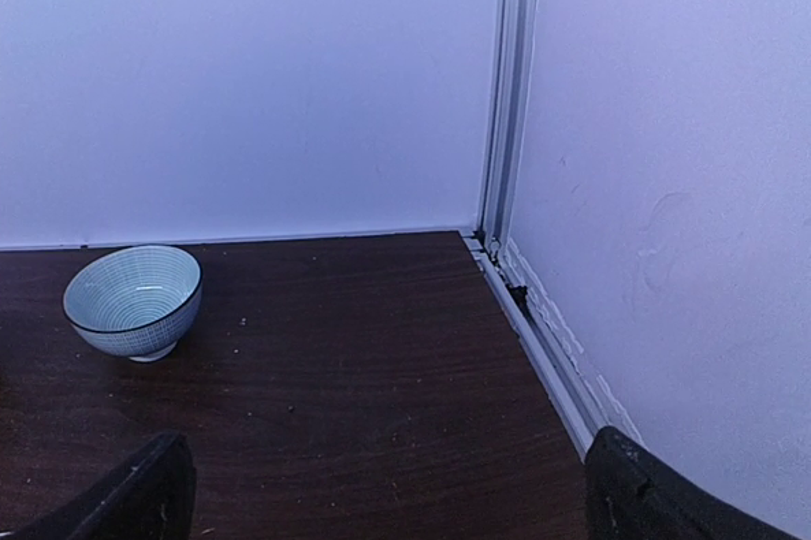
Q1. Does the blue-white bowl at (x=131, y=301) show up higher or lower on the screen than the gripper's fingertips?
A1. higher

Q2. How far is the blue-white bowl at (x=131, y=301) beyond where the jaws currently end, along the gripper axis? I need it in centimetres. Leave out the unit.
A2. 21.7

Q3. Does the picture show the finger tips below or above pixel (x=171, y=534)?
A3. above

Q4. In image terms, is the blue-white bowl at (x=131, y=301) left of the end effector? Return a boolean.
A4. true

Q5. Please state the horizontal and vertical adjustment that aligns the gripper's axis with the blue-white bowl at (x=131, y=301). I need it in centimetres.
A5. 20.4 to the left and 11.2 down

